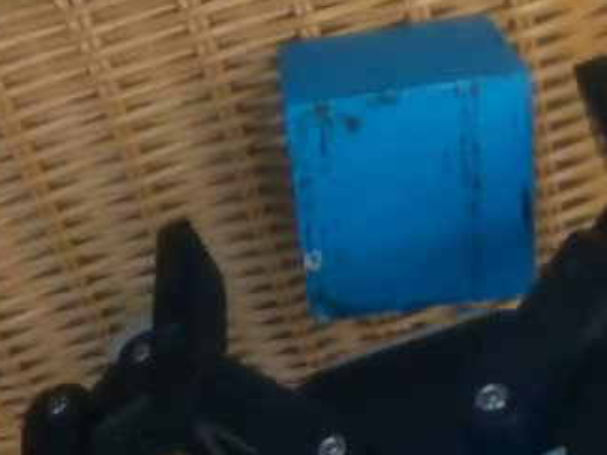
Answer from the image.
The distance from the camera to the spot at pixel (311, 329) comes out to 31.1 cm.
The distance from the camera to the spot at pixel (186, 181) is 29.3 cm.
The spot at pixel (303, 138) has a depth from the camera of 22.4 cm.
